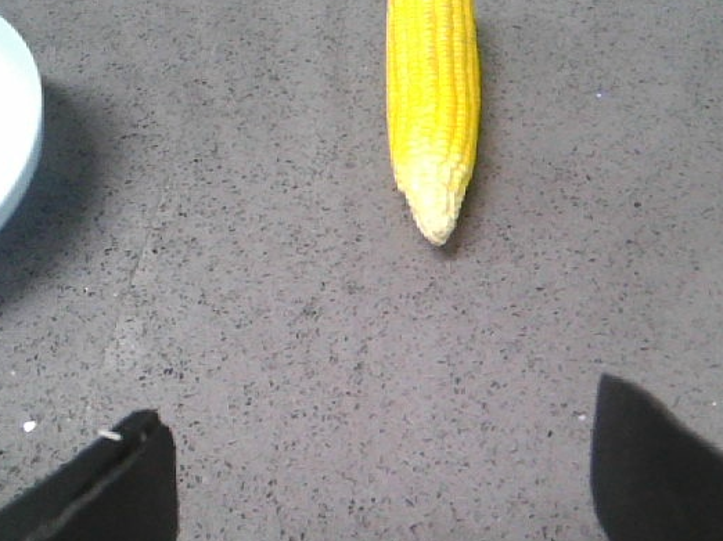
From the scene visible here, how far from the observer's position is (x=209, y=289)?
1.027ft

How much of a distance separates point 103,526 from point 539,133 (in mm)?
322

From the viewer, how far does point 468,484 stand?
25.6 centimetres

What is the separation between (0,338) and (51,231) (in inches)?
2.33

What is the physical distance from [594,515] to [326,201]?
0.612ft

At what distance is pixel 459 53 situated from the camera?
338mm

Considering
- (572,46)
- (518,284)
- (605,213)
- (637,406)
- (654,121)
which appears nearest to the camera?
(637,406)

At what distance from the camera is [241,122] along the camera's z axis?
1.240ft

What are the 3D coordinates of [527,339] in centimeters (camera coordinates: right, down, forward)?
(7.1, 3.0, 29.2)

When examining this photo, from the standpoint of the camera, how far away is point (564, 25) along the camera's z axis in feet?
1.373

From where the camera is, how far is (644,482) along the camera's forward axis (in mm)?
97

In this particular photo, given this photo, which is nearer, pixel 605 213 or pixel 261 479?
pixel 261 479

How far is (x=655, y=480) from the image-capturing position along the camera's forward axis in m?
0.094

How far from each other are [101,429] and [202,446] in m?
0.042

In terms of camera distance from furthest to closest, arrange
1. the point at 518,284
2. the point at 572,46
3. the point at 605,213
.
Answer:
the point at 572,46 > the point at 605,213 > the point at 518,284

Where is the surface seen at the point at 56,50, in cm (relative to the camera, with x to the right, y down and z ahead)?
(-18.5, -13.4, 42.1)

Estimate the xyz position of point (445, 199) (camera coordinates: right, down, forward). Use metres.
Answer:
(0.037, -0.031, 0.300)

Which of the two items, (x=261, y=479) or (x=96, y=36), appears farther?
(x=96, y=36)

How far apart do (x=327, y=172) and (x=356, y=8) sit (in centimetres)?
14.3

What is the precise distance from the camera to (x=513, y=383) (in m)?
0.280

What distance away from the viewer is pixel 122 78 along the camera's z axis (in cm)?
40.4

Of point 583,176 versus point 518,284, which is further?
point 583,176

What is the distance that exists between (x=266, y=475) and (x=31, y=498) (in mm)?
183
